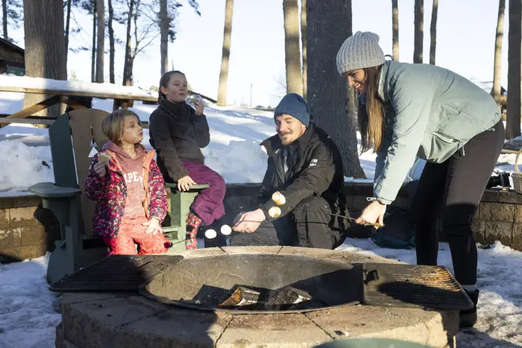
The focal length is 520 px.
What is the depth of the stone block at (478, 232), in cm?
524.2
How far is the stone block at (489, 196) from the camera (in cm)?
515.2
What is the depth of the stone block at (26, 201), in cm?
446.9
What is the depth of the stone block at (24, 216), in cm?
449.6
